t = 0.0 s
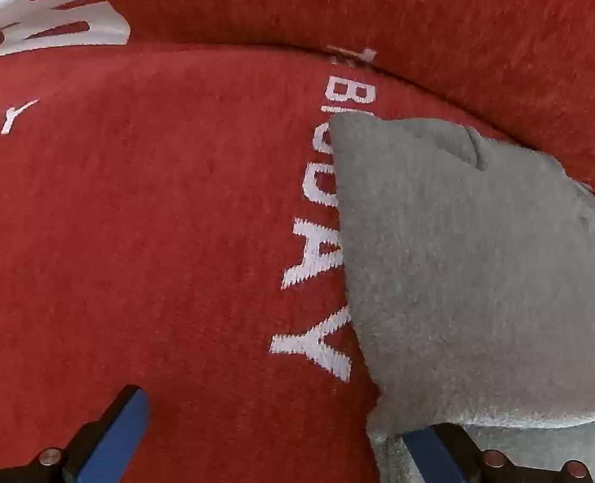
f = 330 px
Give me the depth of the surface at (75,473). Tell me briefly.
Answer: That's 49 millimeters.
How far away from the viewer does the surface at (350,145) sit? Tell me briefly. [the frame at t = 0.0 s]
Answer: About 154 millimeters.
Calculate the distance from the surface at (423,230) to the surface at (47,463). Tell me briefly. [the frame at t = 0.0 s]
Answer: About 161 millimeters, straight-line.
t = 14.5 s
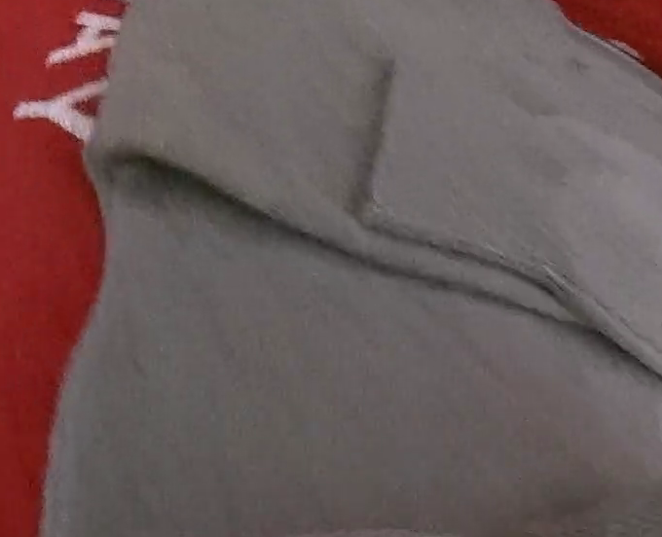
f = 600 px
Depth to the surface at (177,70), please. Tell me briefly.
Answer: It's about 234 millimeters away.
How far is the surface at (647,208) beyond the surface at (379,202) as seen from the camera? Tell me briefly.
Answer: My estimate is 52 millimeters.
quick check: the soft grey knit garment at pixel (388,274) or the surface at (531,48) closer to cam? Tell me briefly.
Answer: The soft grey knit garment at pixel (388,274), I think.
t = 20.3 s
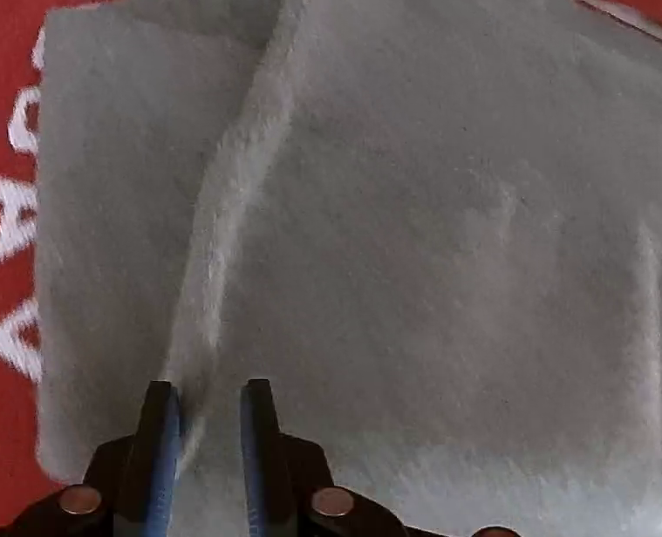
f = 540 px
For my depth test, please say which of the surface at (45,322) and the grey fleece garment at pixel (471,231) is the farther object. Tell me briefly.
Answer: My answer is the grey fleece garment at pixel (471,231).
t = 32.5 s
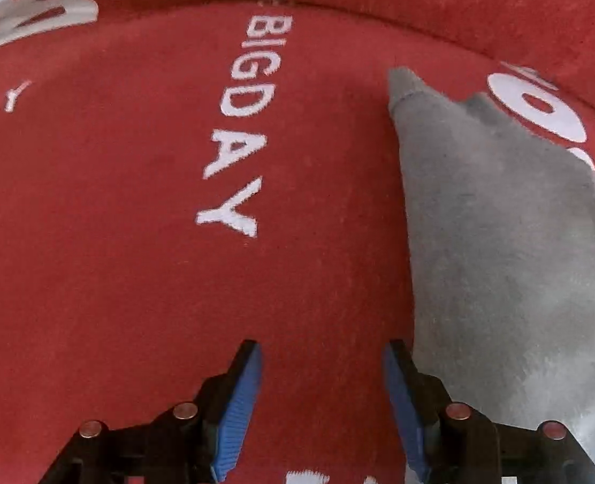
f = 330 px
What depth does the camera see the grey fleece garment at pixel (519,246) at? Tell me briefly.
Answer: Its depth is about 122 millimeters.
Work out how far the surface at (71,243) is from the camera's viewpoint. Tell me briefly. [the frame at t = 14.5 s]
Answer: Maybe 207 millimeters.
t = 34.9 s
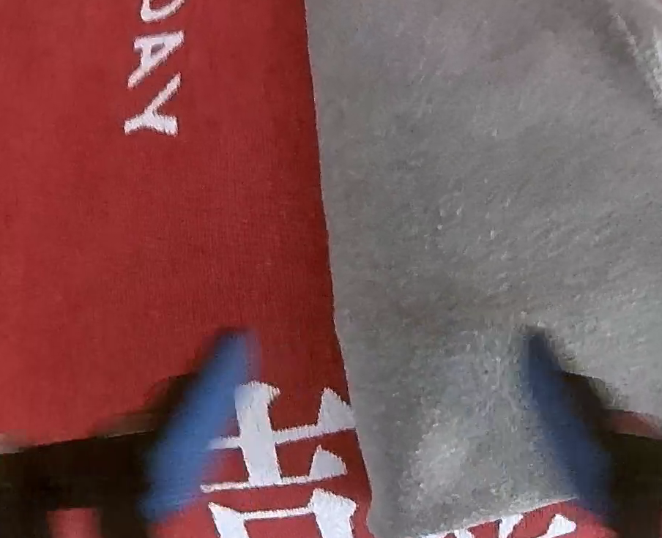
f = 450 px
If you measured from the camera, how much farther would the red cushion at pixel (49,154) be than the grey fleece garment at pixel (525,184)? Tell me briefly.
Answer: I'd say 68 millimeters.
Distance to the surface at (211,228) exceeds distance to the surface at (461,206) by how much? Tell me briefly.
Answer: Around 55 millimeters deeper.
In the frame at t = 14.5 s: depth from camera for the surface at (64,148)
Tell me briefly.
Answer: I'd estimate 226 millimeters.
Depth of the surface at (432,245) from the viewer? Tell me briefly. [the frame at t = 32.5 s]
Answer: Around 127 millimeters.
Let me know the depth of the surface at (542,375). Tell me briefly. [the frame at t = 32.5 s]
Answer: Its depth is about 105 millimeters.
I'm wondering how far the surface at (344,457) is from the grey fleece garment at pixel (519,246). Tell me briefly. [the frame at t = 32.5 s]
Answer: Straight line: 131 millimeters.
